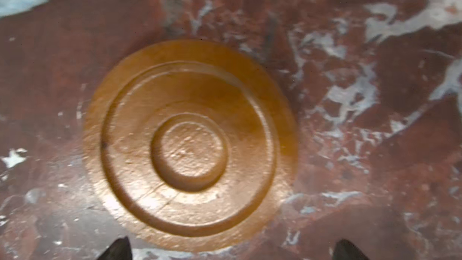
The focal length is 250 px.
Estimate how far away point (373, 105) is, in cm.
13.2
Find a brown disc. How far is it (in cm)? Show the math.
Location: (191, 138)
Edge pixels: (83, 145), (297, 145)
Apparent size = 297 - 83 = 214 px
Real size ~ 10.8 cm
Distance from the camera = focal length * real size / apparent size = 250 * 10.8 / 214 = 12.6 cm
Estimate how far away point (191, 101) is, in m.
0.13
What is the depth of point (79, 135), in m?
0.14
